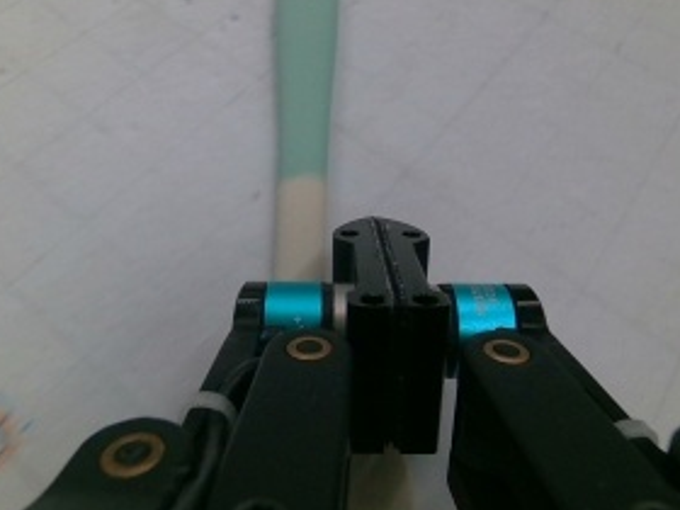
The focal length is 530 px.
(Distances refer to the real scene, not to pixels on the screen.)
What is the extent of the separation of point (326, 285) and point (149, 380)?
0.04 meters

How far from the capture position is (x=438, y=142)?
0.446 feet

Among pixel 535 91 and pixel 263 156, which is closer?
pixel 263 156

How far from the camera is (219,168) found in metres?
0.12

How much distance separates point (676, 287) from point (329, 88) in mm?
97

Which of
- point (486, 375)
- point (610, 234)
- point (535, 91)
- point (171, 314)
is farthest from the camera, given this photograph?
point (535, 91)

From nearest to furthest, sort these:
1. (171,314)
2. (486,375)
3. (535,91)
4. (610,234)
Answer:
1. (486,375)
2. (171,314)
3. (610,234)
4. (535,91)

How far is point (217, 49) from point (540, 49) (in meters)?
0.10

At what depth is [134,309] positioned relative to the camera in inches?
4.22

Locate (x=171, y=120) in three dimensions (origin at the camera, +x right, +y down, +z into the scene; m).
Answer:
(-0.043, -0.034, 0.131)

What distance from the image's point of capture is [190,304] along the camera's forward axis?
0.11m

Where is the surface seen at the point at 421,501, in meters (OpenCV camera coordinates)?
(0.014, 0.044, 0.096)

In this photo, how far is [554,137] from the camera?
0.462 ft

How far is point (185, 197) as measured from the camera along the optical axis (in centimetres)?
12.1

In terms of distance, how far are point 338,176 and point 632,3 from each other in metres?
0.12

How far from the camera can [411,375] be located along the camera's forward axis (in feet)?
0.25

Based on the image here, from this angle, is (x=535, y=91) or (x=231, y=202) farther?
(x=535, y=91)

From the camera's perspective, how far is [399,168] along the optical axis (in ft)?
0.43

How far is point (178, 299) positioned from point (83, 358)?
0.82 inches

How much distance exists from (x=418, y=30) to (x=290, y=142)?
2.31 inches

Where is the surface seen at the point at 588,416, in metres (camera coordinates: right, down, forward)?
(0.026, 0.017, 0.056)

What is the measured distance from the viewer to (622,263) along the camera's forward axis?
0.12 m
